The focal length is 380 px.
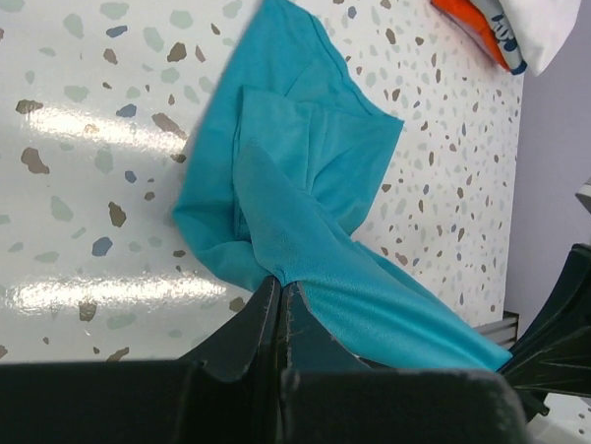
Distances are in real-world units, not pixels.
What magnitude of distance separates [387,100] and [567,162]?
0.449 meters

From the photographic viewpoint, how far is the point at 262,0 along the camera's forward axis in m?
0.357

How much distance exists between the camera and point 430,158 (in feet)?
1.786

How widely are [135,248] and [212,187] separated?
0.078 metres

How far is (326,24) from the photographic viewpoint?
1.339 feet

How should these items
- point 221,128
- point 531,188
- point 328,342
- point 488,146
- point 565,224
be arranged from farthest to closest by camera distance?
point 531,188 > point 565,224 > point 488,146 > point 221,128 > point 328,342

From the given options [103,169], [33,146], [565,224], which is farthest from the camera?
[565,224]

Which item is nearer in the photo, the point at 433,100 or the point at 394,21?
the point at 394,21

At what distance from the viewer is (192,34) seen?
31.9cm

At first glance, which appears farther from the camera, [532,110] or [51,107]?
[532,110]

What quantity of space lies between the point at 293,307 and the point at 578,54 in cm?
85.3

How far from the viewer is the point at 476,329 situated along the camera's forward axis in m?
0.661

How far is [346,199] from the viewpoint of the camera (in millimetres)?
423

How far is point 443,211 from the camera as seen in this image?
0.574 meters

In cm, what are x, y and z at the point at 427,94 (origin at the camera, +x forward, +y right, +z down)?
(53.0, 18.5, -17.9)

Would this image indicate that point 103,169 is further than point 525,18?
No

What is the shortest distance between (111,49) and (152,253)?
15.6 centimetres

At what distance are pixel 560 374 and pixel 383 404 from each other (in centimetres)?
32.9

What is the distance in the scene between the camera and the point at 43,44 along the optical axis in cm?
25.7

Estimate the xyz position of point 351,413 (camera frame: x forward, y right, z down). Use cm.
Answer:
(3.1, 0.5, 1.6)

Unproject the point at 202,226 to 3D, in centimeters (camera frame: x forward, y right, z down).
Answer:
(31.2, -7.6, 0.4)

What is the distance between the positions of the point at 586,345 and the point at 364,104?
1.017ft

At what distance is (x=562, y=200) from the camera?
69.9 centimetres
